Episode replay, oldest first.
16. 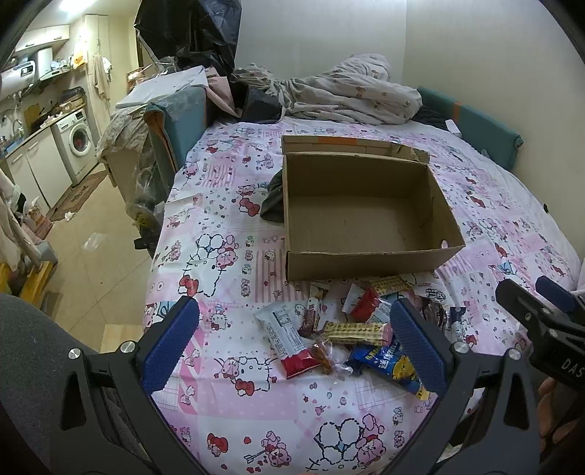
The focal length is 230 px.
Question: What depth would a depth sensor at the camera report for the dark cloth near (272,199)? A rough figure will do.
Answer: roughly 17 inches

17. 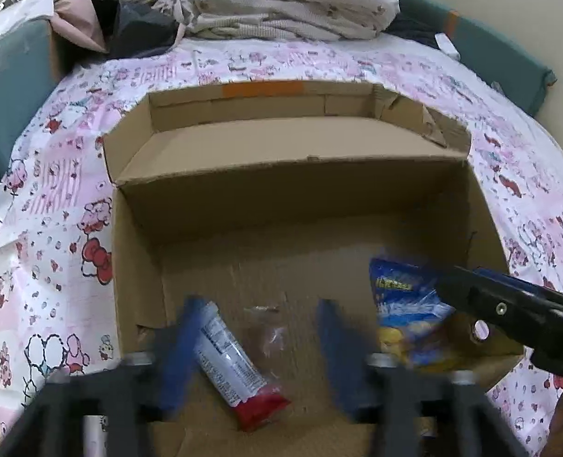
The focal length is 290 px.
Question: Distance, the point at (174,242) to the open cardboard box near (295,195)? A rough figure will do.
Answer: roughly 4 inches

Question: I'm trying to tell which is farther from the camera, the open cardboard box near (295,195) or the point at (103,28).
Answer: the point at (103,28)

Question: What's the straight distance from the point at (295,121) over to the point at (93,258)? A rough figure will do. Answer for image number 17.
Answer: roughly 10 inches

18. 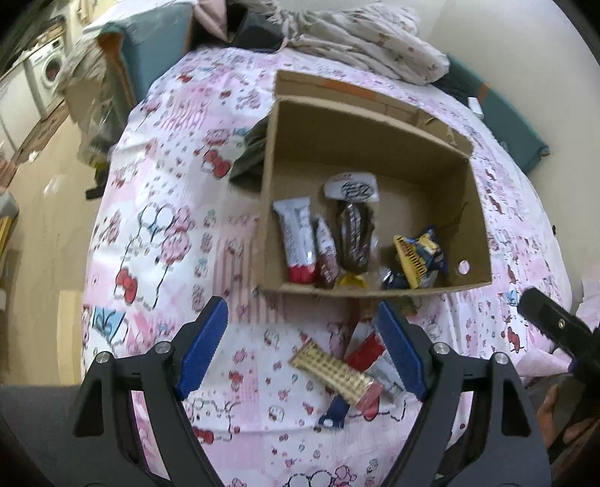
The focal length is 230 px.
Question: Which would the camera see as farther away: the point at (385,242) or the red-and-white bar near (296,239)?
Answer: the point at (385,242)

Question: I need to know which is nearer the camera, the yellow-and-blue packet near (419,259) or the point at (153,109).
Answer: the yellow-and-blue packet near (419,259)

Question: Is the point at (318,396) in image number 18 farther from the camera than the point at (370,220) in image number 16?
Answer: no

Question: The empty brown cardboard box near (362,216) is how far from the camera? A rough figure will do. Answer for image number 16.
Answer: roughly 17 inches

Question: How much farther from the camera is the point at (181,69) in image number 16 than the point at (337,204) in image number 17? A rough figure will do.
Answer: 22 inches

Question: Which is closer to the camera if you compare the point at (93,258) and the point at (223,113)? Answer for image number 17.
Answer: the point at (93,258)

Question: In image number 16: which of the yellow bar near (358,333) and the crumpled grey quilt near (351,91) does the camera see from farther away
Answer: the crumpled grey quilt

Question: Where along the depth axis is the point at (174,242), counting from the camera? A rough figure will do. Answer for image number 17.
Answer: roughly 9 inches

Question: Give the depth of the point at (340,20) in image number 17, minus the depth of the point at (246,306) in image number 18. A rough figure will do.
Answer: 20 inches

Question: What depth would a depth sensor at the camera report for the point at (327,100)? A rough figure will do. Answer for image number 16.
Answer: roughly 38 inches

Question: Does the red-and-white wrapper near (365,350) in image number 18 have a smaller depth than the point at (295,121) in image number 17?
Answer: yes

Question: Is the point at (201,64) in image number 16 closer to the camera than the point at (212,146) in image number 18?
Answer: no

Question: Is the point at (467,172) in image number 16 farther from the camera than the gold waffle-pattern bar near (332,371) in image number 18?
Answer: yes

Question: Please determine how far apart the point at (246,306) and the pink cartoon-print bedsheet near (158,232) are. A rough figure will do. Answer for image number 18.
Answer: roughly 6 inches

